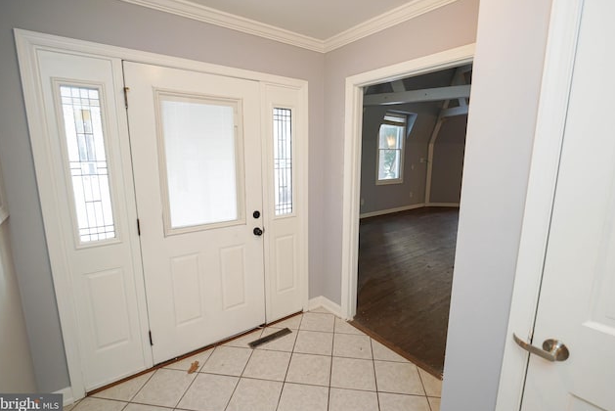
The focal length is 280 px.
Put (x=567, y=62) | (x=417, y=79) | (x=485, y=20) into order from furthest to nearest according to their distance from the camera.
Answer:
(x=417, y=79) → (x=485, y=20) → (x=567, y=62)

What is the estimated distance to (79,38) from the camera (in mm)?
1569

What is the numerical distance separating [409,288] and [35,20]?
3.67m

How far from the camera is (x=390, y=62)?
204cm

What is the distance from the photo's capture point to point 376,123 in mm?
6102

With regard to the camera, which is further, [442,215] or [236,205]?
[442,215]

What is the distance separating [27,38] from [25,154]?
585 millimetres

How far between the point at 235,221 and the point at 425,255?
319cm

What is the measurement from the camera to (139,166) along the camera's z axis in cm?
181

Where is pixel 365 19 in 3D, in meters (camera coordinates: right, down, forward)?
(0.42, -1.34, 2.04)

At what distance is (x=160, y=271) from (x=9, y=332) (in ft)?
2.54

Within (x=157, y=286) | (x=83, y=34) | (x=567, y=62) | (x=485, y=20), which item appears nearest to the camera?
(x=567, y=62)

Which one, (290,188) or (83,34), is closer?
(83,34)

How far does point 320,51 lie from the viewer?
2496 millimetres

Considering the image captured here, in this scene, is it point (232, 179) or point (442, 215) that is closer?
point (232, 179)

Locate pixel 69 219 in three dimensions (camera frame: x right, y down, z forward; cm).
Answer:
(-139, 8, 165)

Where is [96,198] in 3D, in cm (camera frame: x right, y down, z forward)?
(-129, -4, 172)

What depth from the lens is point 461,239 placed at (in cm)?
114

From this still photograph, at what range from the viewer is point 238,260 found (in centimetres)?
232

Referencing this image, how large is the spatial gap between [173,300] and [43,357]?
725 mm

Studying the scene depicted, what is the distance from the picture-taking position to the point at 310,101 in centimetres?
251

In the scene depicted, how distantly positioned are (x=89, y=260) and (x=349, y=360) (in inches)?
74.6

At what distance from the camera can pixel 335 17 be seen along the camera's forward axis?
201cm
